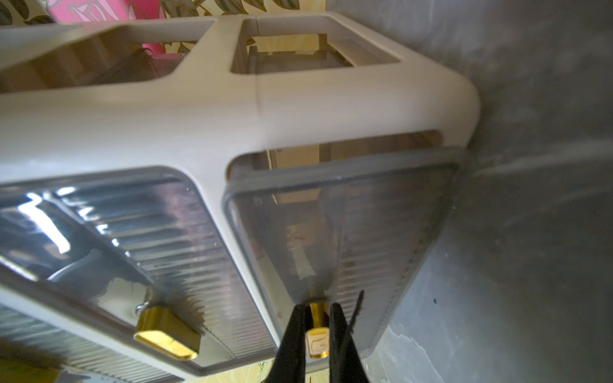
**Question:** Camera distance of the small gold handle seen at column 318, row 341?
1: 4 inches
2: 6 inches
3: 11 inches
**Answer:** 1

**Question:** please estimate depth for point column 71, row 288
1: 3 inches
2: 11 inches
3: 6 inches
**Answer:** 1

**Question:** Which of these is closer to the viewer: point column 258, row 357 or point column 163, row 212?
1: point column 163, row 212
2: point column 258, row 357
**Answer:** 1

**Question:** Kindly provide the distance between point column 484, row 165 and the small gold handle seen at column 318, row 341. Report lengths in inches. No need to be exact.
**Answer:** 4 inches

